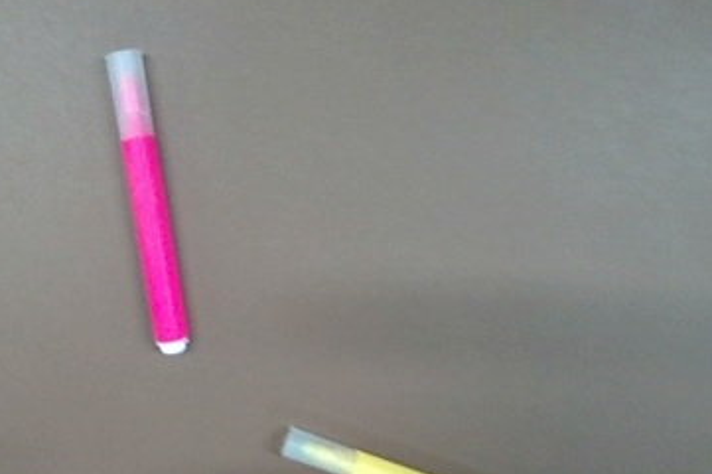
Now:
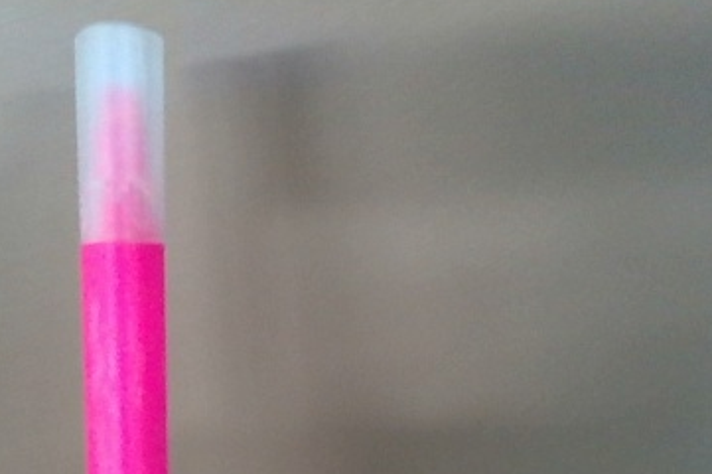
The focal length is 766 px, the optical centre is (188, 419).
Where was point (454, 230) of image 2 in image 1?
[85, 296]
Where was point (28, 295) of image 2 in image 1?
out of view
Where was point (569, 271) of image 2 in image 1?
[140, 325]
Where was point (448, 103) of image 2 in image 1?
[83, 234]
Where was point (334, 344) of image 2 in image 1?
[24, 347]
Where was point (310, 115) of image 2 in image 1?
[18, 228]
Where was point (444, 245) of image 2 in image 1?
[80, 303]
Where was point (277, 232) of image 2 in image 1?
out of view
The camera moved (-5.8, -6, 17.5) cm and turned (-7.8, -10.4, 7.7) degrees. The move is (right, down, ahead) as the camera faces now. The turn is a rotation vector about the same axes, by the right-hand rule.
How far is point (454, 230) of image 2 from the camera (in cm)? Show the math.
Match in image 1: (85, 296)
Lens distortion: small
Corrected for the turn = (85, 296) rotated by (7.8, 10.4, -7.7) degrees = (200, 194)
Disparity in x = 200 - 454 = -254 px
Pixels from centre = 200 - 188 = 12 px
Depth = (focal length × move right - pixels from centre × move ahead) / disparity = (766 × (-5.8) - 12 × 17.5) / (-254) = (-4442.8 - 210) / (-254) = -4652.8 / (-254) = 18.3 cm
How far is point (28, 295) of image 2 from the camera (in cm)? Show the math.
Match in image 1: out of view, so can't triangulate
Depth by eye ≈ 20.8 cm
